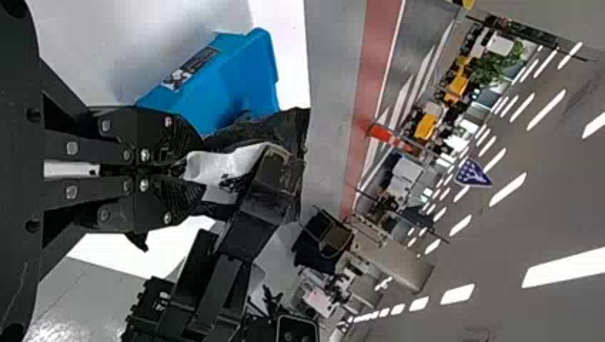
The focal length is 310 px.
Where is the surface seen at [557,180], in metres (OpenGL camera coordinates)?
(3.407, -0.140, -4.094)

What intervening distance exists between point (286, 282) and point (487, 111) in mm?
7363

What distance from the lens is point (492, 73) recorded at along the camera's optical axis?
871.6 centimetres

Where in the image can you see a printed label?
(190, 67)

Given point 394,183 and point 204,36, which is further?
point 394,183

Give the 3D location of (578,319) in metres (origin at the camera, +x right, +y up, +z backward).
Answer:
(2.260, -1.235, -2.515)

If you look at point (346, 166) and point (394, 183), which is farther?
point (394, 183)

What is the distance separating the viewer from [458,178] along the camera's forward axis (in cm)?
434.8

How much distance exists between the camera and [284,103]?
2.469 feet

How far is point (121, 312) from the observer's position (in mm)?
2020

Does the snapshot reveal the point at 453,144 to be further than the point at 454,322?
Yes

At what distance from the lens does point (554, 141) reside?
15.890ft

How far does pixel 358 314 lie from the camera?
770.3cm

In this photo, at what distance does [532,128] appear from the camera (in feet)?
19.371

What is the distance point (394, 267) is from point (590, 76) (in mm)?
4835

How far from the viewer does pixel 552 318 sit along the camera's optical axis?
275.2 centimetres

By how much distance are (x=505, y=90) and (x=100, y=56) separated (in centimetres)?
1047.0

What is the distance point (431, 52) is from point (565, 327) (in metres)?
5.190
